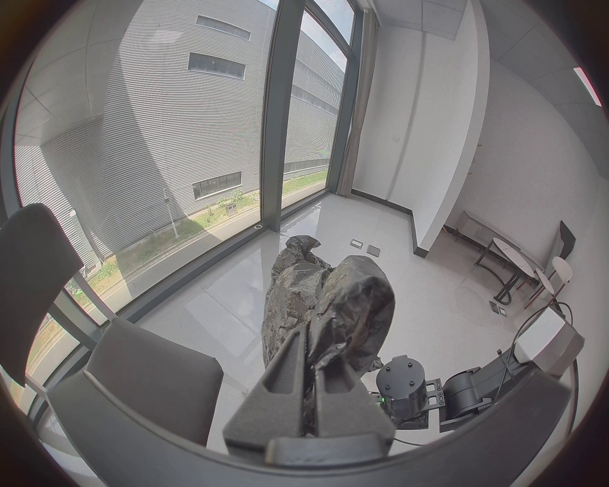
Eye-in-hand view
- Would you say point x=389, y=121 is behind point x=422, y=275, depth-wise, from the camera's view? Answer yes or no.
= yes
- how far away is point x=422, y=275 from point x=389, y=121
(Unit: meters) Just the number.
= 2.14
- Give me the depth of point x=328, y=130. (Unit: meters) Just the number.
= 1.84
- How far does the camera sit from point x=290, y=208? (Unit: meters) Just the number.
= 1.76
- I need to know: is point x=306, y=229 nearer the camera than point x=189, y=227 is? Answer yes or no.
= no
- What is the true 3D distance from point x=290, y=208 to point x=306, y=229? (Unit: meters) Just the number.
= 0.35
- I want to know how far point x=412, y=150 is from the camera. (Unit: meters) Just the number.
= 1.92
- how far is point x=328, y=130 from point x=412, y=150 in real life
(Unit: meters) Just the number.
= 1.28
